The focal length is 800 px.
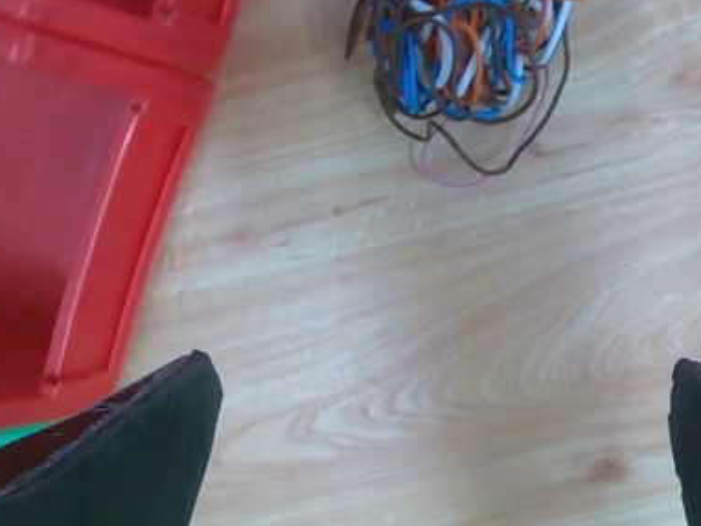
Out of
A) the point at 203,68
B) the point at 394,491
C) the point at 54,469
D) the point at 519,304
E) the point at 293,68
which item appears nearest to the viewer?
the point at 54,469

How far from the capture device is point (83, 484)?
9.8 cm

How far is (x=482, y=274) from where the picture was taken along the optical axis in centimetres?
30.5

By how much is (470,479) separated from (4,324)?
18.8 cm

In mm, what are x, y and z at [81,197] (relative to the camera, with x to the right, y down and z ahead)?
(-95, -23, 297)

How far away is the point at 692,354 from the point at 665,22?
13.2 centimetres

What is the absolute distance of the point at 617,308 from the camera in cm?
30.8

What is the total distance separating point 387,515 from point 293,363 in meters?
0.079

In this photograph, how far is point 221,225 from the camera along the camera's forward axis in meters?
0.301

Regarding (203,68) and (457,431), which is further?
(457,431)

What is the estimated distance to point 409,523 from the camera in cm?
33.3

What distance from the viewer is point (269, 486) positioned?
12.95 inches

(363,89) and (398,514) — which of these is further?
(398,514)

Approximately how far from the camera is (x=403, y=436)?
323 millimetres

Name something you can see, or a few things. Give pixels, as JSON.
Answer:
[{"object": "cables", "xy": [471, 19]}]

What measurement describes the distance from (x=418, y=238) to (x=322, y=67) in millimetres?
71

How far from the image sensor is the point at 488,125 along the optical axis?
0.953ft

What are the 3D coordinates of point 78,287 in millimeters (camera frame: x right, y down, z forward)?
(-83, 8, 258)
